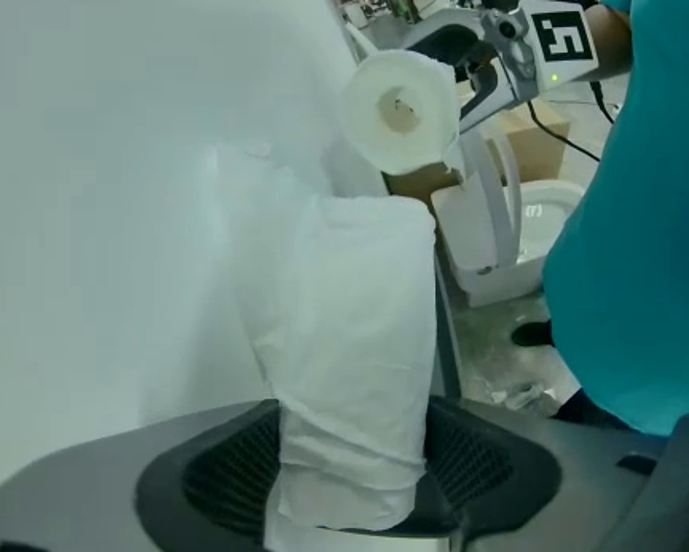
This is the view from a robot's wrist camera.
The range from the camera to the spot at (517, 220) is 54.5 cm.
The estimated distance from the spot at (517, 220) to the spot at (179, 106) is 70.4 cm.
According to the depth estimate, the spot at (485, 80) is 19.5 cm from the camera.
